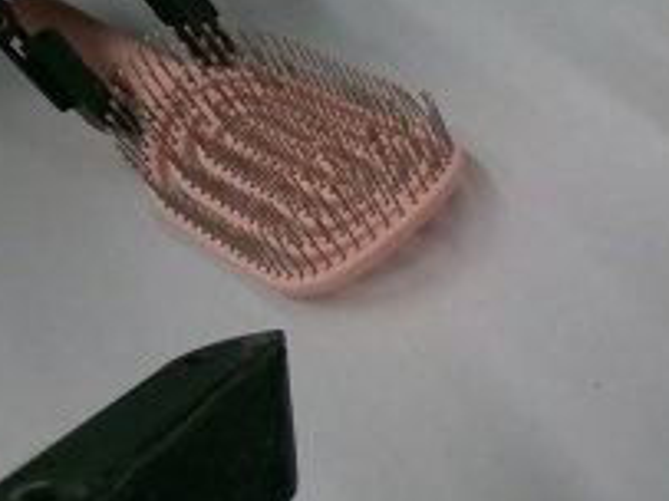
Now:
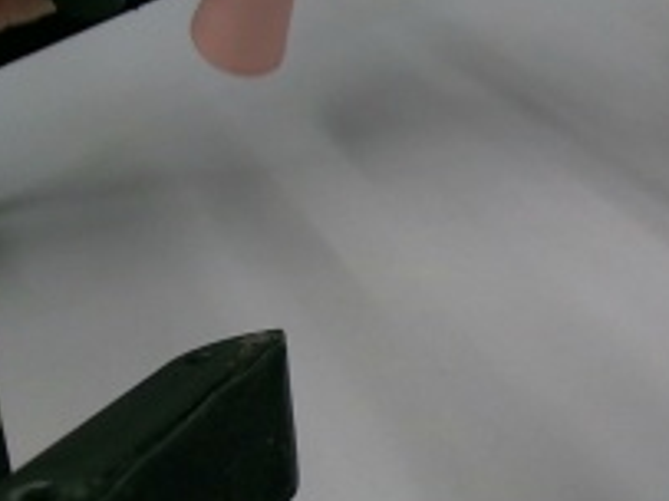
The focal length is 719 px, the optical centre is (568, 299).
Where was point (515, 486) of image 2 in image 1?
[468, 353]
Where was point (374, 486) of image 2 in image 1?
[313, 353]
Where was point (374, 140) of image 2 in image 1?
[322, 5]
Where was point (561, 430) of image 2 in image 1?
[519, 297]
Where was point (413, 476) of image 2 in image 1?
[357, 343]
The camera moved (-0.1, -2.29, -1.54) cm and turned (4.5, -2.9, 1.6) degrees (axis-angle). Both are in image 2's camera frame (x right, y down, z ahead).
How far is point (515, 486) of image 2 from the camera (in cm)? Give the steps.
Same point in image 1: (468, 353)
Lens distortion: small
With the camera's turn undone = (468, 353) rotated by (-4.5, 2.9, -1.6) degrees = (506, 412)
Shift in y = 412 - 486 = -74 px
Pixels from centre = 412 - 299 = 113 px
Depth = (focal length * move down - pixels from centre * move ahead) / shift = (719 * (-2.29) - 113 * (-1.54)) / (-74) = (-1646.51 - (-174.02)) / (-74) = -1472.49 / (-74) = 19.9 cm
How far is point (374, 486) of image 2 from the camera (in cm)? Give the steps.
Same point in image 1: (313, 353)
Lens distortion: small
With the camera's turn undone = (313, 353) rotated by (-4.5, 2.9, -1.6) degrees = (353, 415)
Shift in y = 415 - 486 = -71 px
Pixels from centre = 415 - 299 = 116 px
Depth = (focal length * move down - pixels from centre * move ahead) / shift = (719 * (-2.29) - 116 * (-1.54)) / (-71) = (-1646.51 - (-178.64)) / (-71) = -1467.87 / (-71) = 20.7 cm
